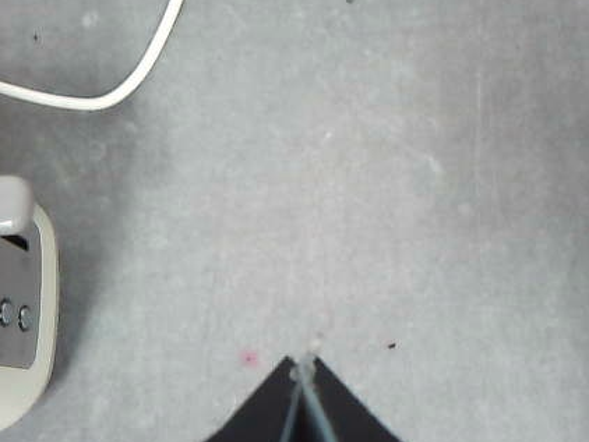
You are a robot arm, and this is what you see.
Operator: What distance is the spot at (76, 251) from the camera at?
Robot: Looks like 16.3 in.
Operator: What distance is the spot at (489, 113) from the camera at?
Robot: Looks like 16.8 in.
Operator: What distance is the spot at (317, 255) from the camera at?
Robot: Looks like 15.9 in.
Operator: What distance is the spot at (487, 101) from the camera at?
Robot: Looks like 16.9 in.
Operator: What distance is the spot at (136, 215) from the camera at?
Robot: Looks like 16.5 in.
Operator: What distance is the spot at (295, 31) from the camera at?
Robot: Looks like 17.8 in.
